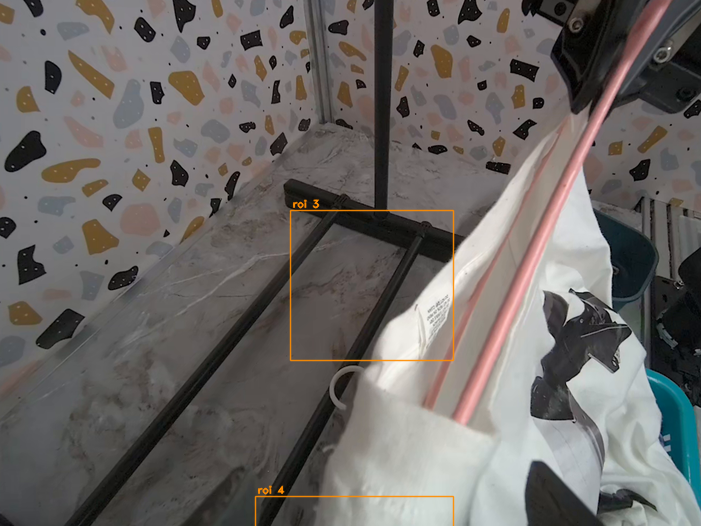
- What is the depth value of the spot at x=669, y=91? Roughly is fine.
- Approximately 0.16 meters
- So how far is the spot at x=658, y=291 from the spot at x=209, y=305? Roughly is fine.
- Approximately 0.69 meters
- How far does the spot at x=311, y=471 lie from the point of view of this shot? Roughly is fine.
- Approximately 0.40 meters
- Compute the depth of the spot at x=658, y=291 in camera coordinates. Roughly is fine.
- Approximately 0.51 meters
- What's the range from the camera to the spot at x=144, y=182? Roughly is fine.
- Approximately 0.59 meters
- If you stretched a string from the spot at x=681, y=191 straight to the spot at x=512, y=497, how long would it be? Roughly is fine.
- Approximately 0.76 meters
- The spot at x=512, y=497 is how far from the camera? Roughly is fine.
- Approximately 0.17 meters
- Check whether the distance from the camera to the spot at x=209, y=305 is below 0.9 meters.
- Yes
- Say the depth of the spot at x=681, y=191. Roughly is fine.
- Approximately 0.63 meters
